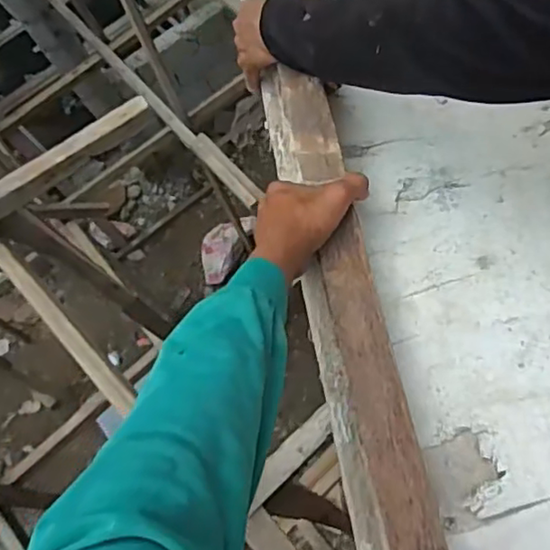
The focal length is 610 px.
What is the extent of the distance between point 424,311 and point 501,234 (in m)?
0.112

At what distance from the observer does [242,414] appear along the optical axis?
367 millimetres

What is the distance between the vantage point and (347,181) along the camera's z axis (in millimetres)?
556

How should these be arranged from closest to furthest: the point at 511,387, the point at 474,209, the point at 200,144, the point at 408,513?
the point at 408,513, the point at 511,387, the point at 474,209, the point at 200,144

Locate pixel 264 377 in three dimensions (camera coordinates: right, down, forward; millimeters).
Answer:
(-5, 64, 403)

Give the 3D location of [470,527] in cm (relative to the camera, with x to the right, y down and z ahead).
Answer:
(15.7, 19.9, 49.6)

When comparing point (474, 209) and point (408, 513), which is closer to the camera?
point (408, 513)

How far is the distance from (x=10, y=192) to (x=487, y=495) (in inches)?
42.30

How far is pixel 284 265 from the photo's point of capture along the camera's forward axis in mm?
481

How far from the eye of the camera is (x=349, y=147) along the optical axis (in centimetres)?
65.6

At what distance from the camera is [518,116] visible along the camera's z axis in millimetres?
625

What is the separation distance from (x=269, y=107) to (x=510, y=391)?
41.8 centimetres

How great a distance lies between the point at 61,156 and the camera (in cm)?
123.4

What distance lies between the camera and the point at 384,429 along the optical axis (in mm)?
492

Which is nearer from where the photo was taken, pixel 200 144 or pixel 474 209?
pixel 474 209

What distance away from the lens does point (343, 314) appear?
53.4cm

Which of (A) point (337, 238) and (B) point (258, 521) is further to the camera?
(B) point (258, 521)

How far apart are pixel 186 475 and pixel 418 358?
29.7 centimetres

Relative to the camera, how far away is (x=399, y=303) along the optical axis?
57.7cm

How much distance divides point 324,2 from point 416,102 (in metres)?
0.183

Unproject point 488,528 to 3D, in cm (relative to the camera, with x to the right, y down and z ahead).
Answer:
(17.0, 19.9, 49.2)

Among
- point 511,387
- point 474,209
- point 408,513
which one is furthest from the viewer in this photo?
point 474,209

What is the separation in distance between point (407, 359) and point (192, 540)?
1.017 ft
